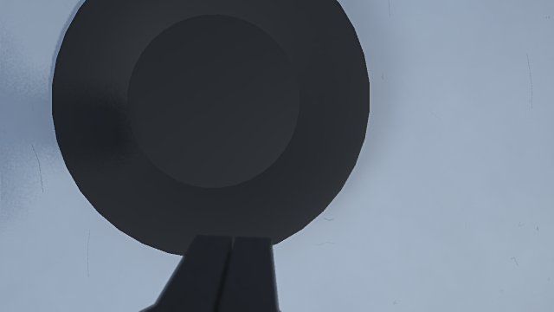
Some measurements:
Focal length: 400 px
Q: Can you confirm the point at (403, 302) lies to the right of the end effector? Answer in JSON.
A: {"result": true}
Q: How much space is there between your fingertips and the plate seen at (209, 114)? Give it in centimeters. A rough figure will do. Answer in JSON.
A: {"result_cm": 17}
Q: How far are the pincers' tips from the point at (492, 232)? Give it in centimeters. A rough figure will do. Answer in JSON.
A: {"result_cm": 22}
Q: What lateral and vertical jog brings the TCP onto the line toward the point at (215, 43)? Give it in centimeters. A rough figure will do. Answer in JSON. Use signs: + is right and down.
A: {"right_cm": -3, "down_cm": -6}
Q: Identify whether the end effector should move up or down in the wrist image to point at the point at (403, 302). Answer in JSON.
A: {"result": "down"}
